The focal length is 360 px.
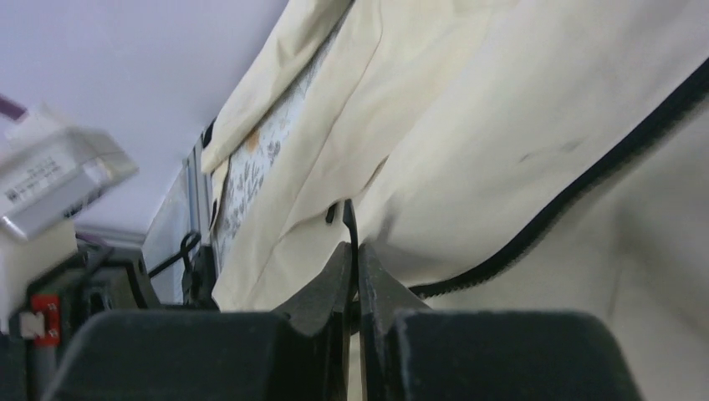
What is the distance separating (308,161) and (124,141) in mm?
388

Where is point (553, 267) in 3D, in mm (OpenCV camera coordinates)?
(80, 26, 147)

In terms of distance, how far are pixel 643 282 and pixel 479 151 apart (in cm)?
7.8

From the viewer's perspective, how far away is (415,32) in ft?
0.759

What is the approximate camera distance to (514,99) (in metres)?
0.155

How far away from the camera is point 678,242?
0.116 meters

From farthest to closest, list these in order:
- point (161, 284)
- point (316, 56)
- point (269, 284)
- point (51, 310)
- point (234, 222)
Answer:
point (161, 284) → point (234, 222) → point (316, 56) → point (269, 284) → point (51, 310)

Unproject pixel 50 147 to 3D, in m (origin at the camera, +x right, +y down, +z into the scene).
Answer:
(-0.113, -0.021, 0.131)

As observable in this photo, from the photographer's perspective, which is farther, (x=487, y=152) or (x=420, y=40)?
(x=420, y=40)

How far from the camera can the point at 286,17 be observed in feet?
1.147

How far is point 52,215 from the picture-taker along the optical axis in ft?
0.441

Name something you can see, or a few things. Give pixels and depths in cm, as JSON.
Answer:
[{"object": "zipper teeth", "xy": [585, 185], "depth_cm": 14.4}]

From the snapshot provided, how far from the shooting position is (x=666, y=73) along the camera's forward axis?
0.420 ft

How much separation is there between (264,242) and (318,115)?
0.114 metres

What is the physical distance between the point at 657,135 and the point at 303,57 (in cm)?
28.3

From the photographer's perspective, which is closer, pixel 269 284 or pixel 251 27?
pixel 269 284

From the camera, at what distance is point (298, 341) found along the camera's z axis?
38 millimetres

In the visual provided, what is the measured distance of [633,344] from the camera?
4.71 inches
